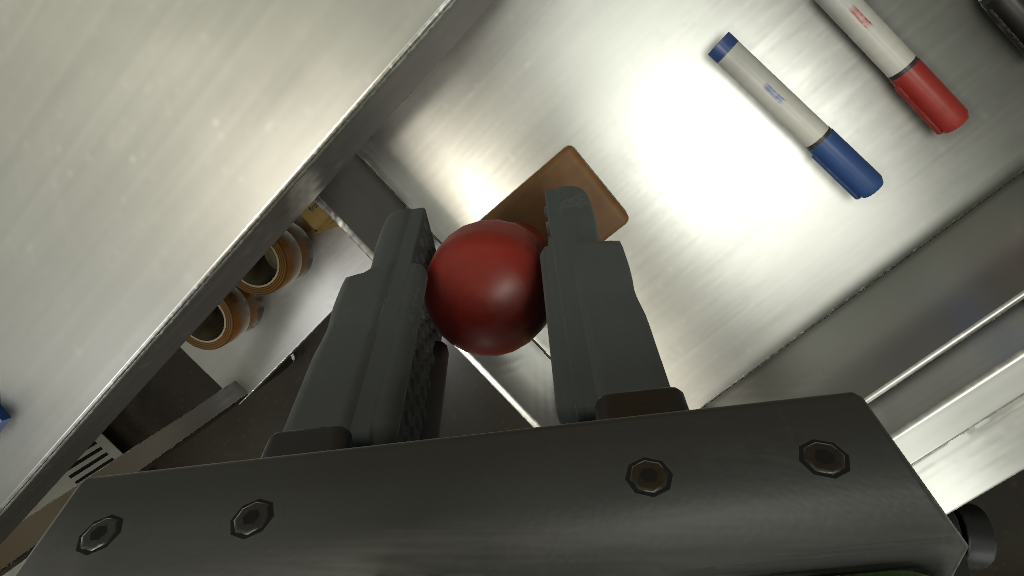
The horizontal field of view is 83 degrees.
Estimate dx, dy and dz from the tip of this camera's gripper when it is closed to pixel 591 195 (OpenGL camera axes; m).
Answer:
(0.029, 0.016, -0.021)

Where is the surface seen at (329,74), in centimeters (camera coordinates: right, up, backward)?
(-7.1, 8.4, -22.6)

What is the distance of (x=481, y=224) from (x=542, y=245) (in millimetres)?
15

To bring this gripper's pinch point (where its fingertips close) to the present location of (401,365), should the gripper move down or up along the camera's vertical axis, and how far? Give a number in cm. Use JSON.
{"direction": "down", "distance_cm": 2.5}

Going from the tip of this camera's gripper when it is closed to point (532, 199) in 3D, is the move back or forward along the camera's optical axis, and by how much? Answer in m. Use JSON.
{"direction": "forward", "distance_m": 0.024}

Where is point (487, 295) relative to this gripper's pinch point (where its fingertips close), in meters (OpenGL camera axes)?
(0.000, -0.013, 0.033)

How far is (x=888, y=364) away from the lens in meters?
0.312

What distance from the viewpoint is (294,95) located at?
0.753 feet

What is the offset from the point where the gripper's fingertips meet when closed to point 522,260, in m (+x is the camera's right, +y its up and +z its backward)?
(0.007, -0.006, 0.031)

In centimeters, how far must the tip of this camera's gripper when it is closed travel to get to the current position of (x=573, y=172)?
3.9

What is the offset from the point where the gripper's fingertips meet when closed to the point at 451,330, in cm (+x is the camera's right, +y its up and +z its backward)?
(-0.8, -2.1, 2.7)

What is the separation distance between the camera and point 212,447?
1.372 m

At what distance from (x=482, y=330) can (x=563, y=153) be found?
7.3cm

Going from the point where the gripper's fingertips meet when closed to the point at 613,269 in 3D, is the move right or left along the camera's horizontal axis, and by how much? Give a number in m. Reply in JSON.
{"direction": "right", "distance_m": 0.024}

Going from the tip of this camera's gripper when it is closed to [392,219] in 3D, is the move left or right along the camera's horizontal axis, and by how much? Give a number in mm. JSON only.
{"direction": "left", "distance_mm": 24}

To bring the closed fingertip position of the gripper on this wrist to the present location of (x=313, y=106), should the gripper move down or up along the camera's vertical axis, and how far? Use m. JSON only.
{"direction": "up", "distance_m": 0.061}

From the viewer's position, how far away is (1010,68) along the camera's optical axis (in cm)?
34.7

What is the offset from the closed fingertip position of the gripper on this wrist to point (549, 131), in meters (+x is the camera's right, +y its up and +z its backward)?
(0.031, 0.096, -0.241)

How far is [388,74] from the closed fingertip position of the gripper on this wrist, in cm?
11.3
